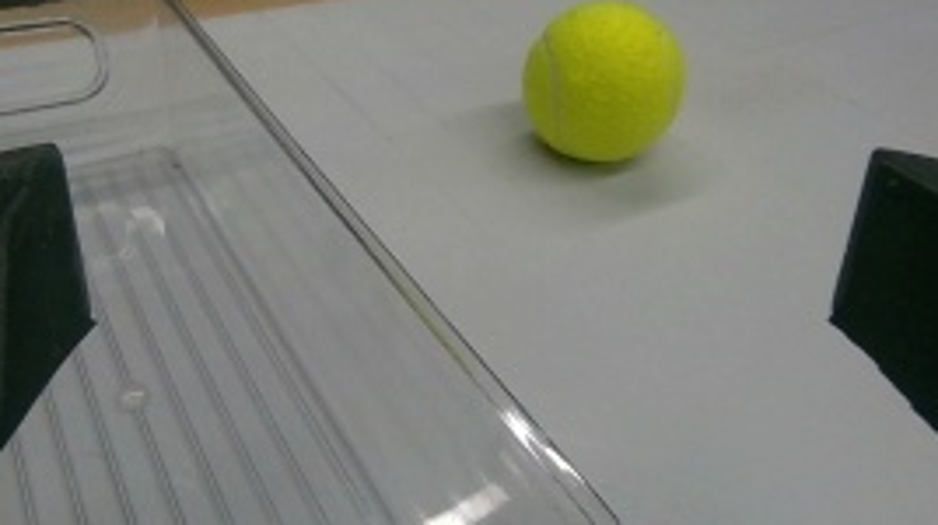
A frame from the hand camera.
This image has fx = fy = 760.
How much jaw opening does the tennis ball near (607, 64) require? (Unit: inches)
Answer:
2.5 inches
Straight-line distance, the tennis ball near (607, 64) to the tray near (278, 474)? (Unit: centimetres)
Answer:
19.2 centimetres
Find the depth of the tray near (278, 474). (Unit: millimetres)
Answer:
198 millimetres
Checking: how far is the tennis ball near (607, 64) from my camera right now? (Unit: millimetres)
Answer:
294 millimetres
